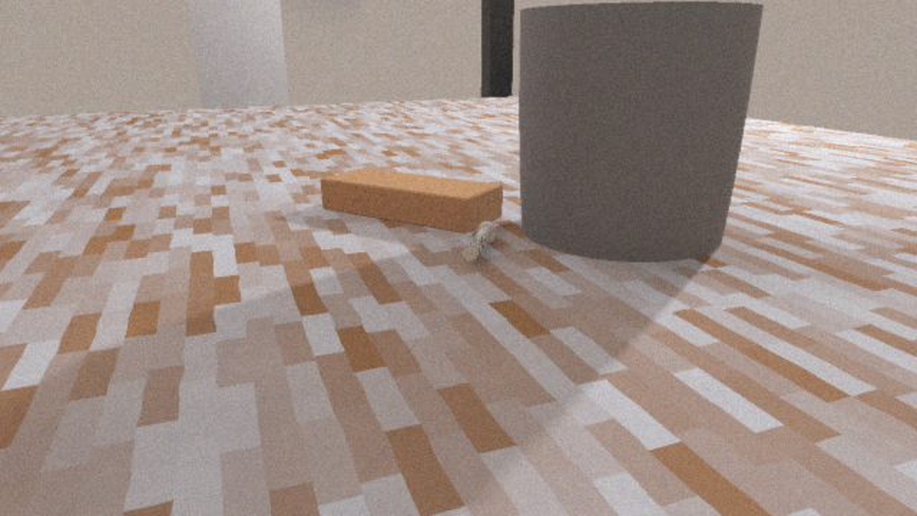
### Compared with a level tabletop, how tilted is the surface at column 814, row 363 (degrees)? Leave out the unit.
0

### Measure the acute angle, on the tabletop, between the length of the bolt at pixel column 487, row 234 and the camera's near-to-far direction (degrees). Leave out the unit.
15

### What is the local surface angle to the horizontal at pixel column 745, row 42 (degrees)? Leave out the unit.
89

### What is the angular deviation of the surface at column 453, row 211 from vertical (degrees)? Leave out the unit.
0

